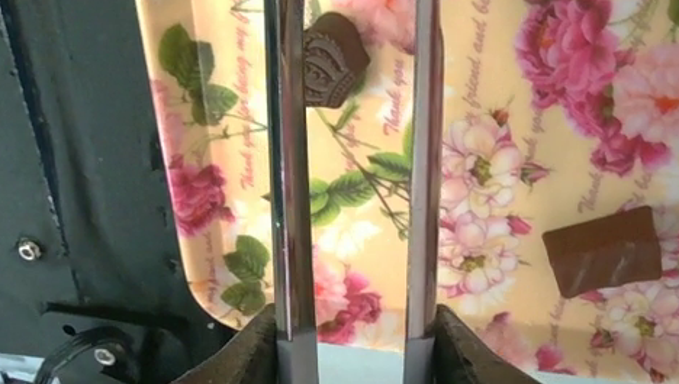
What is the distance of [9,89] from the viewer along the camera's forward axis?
230 millimetres

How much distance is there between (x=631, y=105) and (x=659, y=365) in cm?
10.1

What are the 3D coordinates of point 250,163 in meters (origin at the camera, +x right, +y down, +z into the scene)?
(-0.032, -0.010, 0.227)

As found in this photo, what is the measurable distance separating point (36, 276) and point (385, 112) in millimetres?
174

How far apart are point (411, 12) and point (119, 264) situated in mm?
161

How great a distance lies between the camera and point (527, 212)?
0.696ft

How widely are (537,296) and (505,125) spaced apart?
0.232 feet

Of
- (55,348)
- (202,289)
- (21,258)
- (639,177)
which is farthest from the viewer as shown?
(55,348)

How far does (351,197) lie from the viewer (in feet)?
0.737

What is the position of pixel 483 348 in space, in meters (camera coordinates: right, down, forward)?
(0.025, 0.028, 0.108)

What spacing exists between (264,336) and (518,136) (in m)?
0.118

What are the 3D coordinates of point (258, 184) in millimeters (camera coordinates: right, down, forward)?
(-29, -2, 232)

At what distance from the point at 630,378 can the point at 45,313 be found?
0.817 ft

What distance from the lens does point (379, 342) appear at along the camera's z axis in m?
0.241

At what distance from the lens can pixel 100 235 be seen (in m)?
0.259

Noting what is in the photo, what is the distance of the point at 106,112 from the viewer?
23.0 centimetres

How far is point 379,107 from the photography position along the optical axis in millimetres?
205

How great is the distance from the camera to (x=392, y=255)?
23.3 centimetres

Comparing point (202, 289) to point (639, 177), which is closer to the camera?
point (639, 177)

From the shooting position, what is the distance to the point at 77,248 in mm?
263

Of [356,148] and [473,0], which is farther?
[356,148]

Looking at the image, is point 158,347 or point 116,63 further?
point 158,347

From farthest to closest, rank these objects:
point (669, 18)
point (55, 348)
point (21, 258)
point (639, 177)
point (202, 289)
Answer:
point (55, 348), point (21, 258), point (202, 289), point (639, 177), point (669, 18)
